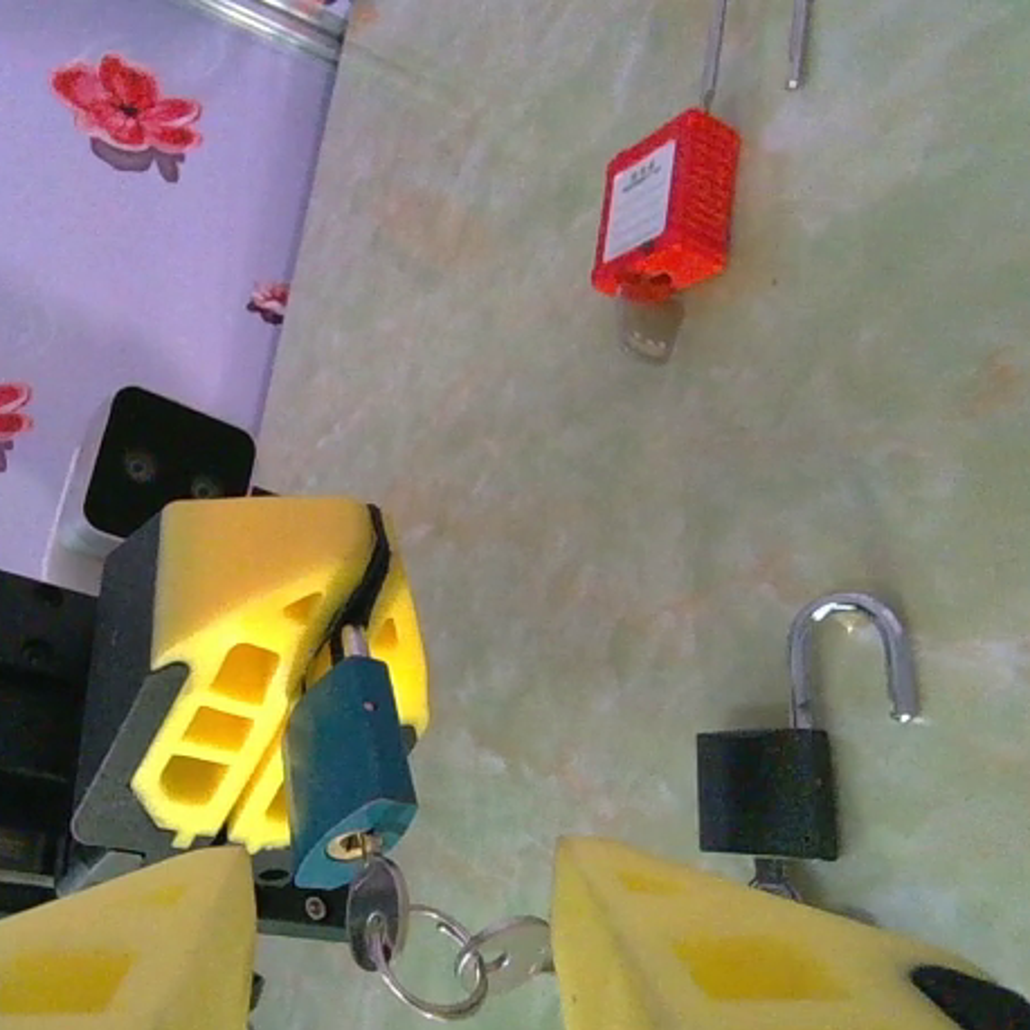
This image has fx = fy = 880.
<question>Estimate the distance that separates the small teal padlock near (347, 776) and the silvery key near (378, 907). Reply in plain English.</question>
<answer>roughly 1.7cm</answer>
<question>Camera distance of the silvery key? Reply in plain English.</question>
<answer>It's 11.3cm away.</answer>
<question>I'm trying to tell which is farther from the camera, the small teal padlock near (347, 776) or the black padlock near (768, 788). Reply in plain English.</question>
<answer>The black padlock, it's more distant.</answer>
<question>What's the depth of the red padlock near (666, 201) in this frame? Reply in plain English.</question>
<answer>It's 25.4cm away.</answer>
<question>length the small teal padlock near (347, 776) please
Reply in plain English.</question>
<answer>I'd say 3.1cm.</answer>
